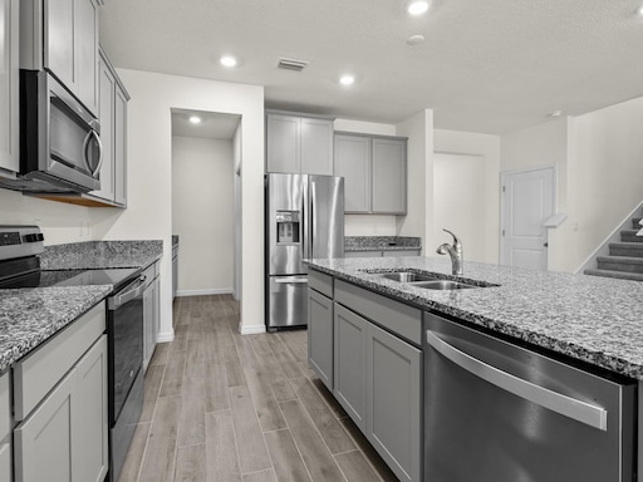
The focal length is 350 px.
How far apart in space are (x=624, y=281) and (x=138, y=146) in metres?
3.75

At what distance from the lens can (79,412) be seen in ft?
3.80

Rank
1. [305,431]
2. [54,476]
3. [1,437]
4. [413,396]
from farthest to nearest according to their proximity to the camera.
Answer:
[305,431] > [413,396] > [54,476] > [1,437]

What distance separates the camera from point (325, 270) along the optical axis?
7.34 ft

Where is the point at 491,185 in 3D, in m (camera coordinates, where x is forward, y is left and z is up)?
(6.17, -2.90, 0.97)

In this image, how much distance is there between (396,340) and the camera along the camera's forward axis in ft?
4.90

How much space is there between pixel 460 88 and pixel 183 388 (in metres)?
4.05

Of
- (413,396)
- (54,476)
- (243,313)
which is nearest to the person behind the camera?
(54,476)

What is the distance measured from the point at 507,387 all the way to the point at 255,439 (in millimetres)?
1460

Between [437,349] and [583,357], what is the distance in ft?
1.62

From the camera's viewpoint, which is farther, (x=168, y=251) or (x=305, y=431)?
(x=168, y=251)

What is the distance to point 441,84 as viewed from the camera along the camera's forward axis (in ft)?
12.8

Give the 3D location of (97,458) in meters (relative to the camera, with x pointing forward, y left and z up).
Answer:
(1.34, 0.86, -0.83)

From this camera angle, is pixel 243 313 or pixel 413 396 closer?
pixel 413 396

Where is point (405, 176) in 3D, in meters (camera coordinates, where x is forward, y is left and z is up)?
(5.12, -1.19, 0.94)

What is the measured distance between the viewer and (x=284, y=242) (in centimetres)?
395

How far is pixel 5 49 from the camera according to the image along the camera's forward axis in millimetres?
1177

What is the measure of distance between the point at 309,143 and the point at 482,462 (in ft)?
12.5

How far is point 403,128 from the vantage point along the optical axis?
5.25 meters

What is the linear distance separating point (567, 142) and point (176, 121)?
5.49m

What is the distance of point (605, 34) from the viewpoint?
2891mm

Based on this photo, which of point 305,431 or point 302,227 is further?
point 302,227

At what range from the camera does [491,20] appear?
8.71 feet
